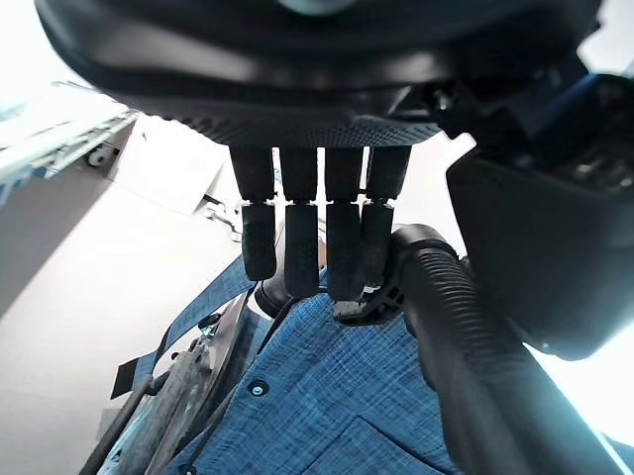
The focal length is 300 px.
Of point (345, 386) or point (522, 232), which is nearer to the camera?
point (522, 232)

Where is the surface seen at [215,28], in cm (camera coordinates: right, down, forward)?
(-1.9, -3.6, 4.9)

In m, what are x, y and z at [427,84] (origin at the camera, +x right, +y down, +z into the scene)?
(0.019, -0.033, 0.060)

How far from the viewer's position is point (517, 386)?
6.4 cm

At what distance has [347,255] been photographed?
4.70 inches

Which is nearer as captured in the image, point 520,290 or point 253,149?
point 520,290

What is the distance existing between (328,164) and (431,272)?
0.054m

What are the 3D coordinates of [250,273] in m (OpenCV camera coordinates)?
(-0.035, 0.010, 0.129)

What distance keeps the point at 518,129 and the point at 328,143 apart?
46mm

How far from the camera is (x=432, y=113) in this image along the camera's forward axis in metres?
0.067

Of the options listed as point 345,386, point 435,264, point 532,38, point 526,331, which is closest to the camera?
point 532,38

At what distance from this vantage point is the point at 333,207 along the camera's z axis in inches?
4.67

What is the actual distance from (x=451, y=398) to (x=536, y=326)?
0.026 meters

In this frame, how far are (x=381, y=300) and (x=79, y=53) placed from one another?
0.121 meters

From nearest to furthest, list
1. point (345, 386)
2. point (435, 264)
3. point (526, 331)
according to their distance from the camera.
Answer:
point (526, 331) → point (435, 264) → point (345, 386)

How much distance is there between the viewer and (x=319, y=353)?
252mm

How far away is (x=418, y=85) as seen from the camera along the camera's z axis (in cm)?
6.0

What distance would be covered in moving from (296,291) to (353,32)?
0.097 meters

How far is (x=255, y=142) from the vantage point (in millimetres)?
84

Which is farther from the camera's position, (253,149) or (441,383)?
(253,149)

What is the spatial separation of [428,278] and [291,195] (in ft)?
0.206

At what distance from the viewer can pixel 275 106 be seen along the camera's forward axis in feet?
0.208

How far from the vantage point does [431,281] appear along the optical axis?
0.321ft
